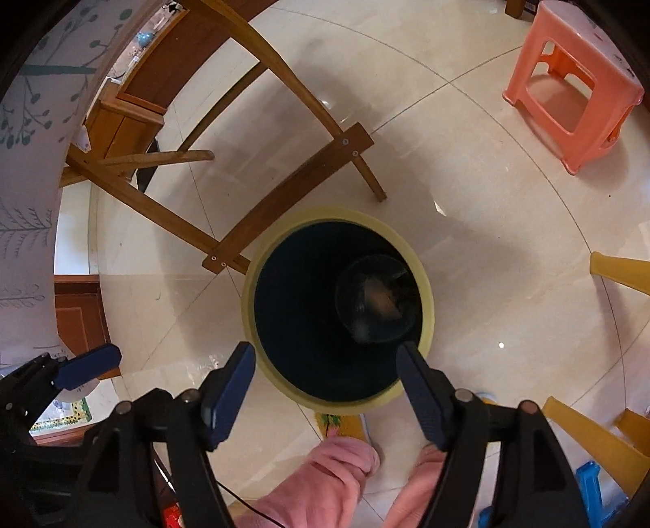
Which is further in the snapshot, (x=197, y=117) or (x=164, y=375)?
(x=164, y=375)

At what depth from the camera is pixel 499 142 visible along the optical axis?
38.6 cm

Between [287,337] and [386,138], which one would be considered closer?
[287,337]

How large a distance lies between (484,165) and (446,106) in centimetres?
17.5

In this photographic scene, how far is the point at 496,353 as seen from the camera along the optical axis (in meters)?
0.395

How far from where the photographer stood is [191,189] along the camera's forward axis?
0.770 m

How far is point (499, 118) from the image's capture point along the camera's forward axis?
14.89 inches

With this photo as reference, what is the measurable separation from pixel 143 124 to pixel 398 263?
1461 millimetres

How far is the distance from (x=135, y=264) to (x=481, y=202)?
4.656 feet

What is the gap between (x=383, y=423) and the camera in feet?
1.602

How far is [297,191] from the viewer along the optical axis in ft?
1.320

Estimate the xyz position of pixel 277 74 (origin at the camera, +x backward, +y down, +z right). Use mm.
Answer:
(-280, -315, -75)

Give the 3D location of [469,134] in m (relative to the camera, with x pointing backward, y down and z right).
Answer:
(-0.413, -0.320, 0.317)

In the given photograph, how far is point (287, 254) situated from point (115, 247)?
1580mm

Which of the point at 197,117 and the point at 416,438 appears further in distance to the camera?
the point at 197,117

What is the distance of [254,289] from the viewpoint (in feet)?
1.052

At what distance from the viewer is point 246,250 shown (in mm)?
613

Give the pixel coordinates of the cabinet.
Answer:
[134,102]
